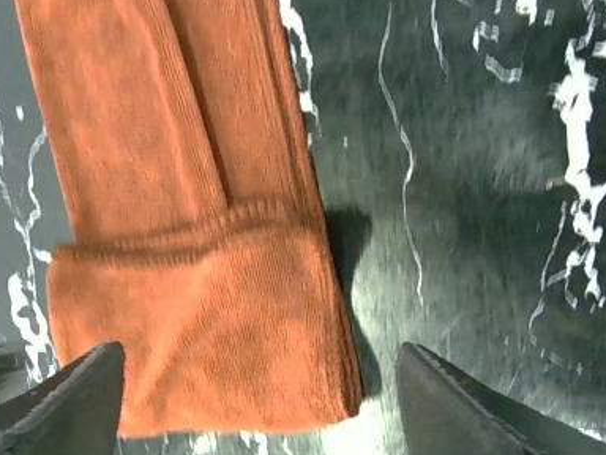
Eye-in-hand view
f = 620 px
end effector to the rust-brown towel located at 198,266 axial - 93 mm
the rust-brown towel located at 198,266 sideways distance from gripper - 27 mm left
